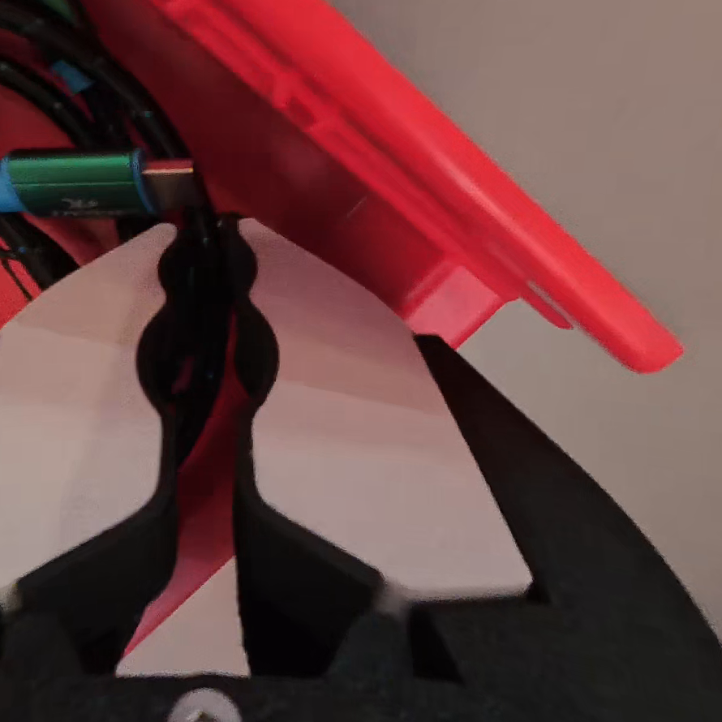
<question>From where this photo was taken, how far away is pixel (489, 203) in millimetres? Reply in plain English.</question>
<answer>64 millimeters or so.</answer>
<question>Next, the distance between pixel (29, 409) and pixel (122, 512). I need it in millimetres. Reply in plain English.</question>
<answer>It's about 21 millimeters.</answer>
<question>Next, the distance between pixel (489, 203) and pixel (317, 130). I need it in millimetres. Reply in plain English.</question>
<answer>Around 38 millimeters.</answer>
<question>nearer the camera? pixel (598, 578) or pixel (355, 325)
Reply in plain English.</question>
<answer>Pixel (598, 578), by the look of it.</answer>
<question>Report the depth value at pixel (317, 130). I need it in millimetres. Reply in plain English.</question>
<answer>The camera is 92 millimeters from pixel (317, 130).</answer>
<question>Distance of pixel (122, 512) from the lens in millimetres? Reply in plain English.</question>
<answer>Its depth is about 68 millimeters.</answer>
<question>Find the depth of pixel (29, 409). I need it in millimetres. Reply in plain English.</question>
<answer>76 millimeters or so.</answer>
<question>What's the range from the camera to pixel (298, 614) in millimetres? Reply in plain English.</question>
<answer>Depth: 76 millimeters.</answer>
